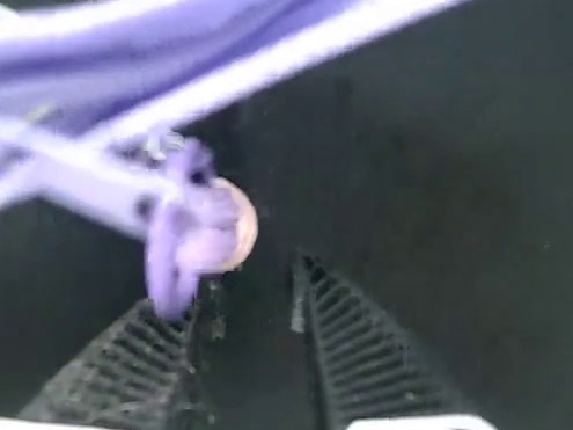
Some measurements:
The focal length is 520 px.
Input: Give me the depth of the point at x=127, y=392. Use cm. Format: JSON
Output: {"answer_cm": 7.8}
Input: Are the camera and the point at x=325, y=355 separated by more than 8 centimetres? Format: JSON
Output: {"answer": true}
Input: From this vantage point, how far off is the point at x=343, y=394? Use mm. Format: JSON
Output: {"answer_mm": 96}
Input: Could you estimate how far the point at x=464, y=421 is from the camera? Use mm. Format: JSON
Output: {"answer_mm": 85}
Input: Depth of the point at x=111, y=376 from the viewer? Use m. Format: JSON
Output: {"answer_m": 0.081}
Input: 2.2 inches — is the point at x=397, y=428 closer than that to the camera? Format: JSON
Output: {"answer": false}
